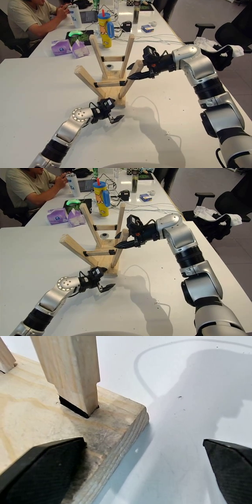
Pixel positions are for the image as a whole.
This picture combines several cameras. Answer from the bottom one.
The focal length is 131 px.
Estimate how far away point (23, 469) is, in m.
0.05
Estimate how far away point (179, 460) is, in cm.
11.4
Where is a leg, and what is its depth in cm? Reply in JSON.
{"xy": [70, 363], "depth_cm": 7.7}
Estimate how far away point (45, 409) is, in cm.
11.3
